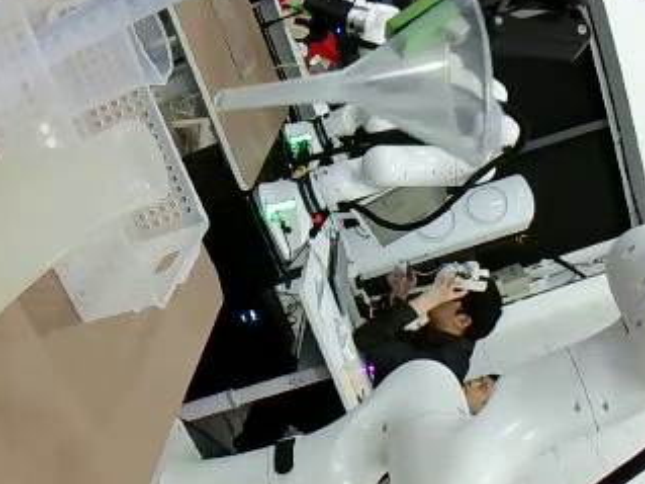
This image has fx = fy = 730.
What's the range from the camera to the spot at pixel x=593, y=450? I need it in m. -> 3.438 m
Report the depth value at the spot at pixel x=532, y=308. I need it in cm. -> 482.2 cm
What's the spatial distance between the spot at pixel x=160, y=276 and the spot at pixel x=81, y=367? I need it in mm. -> 110 mm
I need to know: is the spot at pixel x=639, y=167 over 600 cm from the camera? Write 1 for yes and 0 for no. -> 0
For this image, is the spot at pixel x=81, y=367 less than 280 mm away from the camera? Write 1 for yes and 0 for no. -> 0
